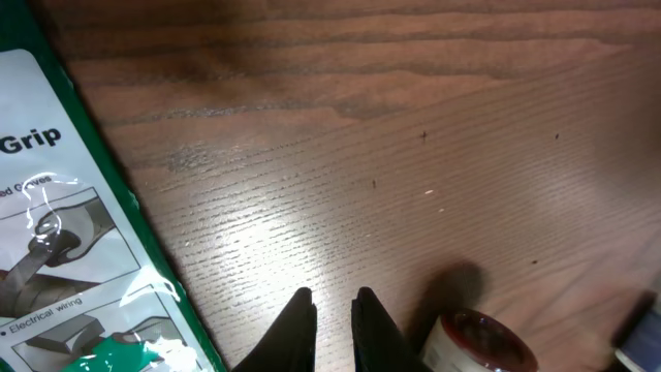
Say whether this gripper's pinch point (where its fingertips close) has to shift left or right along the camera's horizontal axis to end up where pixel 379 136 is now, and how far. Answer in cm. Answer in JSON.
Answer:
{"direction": "right", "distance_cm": 2.5}

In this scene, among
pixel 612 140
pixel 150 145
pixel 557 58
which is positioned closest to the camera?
pixel 150 145

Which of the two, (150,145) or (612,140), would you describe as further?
(612,140)

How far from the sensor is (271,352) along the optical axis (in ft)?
0.195

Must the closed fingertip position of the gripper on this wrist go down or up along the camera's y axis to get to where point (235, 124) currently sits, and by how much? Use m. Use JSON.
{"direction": "up", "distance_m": 0.061}

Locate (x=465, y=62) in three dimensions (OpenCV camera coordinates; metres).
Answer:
(0.070, -0.065, 0.177)

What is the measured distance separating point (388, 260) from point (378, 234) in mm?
22

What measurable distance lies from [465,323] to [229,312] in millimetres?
149

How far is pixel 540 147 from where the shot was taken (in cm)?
22.1

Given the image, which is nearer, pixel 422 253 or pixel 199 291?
pixel 199 291

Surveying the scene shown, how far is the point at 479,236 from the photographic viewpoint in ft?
0.753

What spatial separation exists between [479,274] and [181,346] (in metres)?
0.200

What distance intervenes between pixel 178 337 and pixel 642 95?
33.7 cm

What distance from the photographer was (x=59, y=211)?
0.121 m

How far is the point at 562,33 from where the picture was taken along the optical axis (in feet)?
0.635

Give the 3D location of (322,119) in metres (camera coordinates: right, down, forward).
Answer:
(-0.005, -0.032, 0.160)

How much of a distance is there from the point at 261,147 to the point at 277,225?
4.2 cm

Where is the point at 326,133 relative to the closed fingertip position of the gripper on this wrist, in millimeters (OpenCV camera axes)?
(-2, -59, 68)

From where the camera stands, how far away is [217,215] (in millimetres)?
158

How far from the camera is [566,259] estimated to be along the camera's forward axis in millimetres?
280

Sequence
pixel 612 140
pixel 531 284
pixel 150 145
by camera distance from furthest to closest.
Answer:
pixel 531 284
pixel 612 140
pixel 150 145

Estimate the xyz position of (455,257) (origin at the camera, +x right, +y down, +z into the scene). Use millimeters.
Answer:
(84, 49, 229)

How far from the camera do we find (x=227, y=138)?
147mm

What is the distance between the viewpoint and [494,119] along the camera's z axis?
198 millimetres

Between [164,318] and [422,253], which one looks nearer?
[164,318]

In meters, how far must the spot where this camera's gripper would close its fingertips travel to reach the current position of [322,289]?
0.105

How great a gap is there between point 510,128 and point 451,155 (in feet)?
0.145
